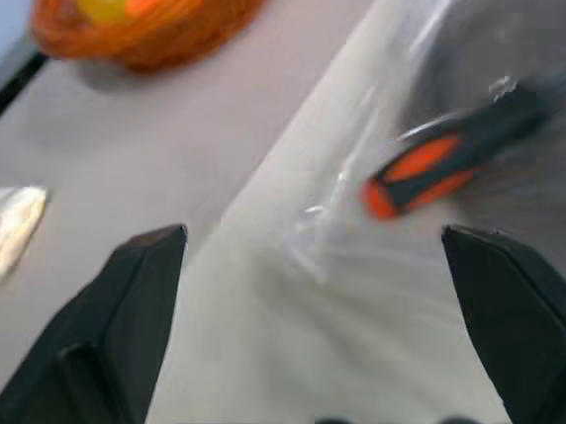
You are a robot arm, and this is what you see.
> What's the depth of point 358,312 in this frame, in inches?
6.5
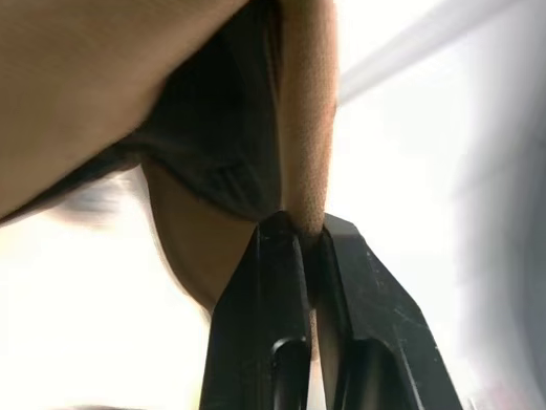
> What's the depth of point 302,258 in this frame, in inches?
3.2
